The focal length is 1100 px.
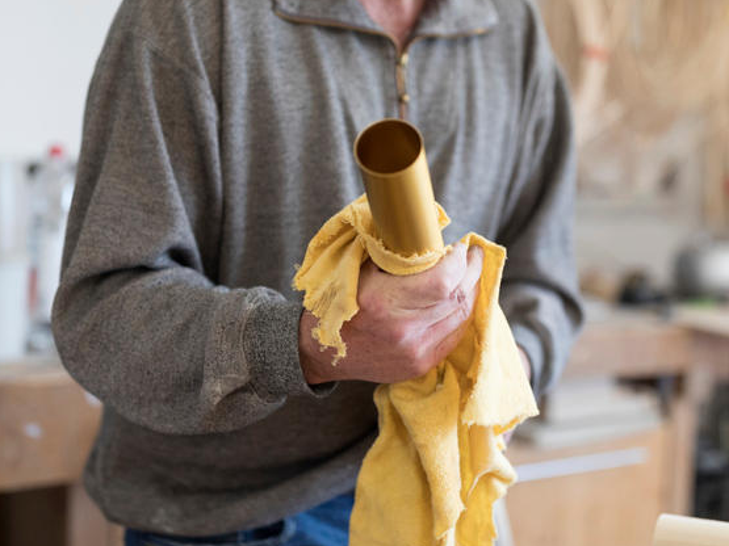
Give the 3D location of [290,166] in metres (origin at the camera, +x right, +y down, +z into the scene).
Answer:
(-0.07, -0.10, 1.02)

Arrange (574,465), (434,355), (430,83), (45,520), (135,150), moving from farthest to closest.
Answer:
1. (574,465)
2. (45,520)
3. (430,83)
4. (135,150)
5. (434,355)

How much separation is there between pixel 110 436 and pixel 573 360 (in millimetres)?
1355

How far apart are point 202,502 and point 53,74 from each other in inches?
55.5

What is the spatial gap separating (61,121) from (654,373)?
1.39 m

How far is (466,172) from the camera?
111cm

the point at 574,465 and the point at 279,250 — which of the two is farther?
the point at 574,465

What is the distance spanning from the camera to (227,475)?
1.05m

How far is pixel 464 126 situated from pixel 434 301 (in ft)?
1.32

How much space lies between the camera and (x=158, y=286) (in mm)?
895

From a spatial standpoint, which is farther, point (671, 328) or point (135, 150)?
point (671, 328)

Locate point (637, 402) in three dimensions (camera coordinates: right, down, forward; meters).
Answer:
(0.60, 0.28, 2.38)

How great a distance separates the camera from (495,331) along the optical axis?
2.63 ft

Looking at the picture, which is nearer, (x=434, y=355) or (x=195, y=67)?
(x=434, y=355)

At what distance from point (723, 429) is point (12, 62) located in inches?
82.1

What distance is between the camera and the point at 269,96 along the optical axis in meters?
1.01

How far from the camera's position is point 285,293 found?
1031 mm

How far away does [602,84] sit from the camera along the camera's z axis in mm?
2457

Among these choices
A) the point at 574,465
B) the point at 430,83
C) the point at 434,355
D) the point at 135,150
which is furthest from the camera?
the point at 574,465

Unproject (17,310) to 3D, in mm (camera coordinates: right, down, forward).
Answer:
(-550, 59, 1796)

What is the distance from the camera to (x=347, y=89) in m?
1.04

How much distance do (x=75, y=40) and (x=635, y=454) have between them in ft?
4.79

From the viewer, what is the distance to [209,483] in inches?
41.2
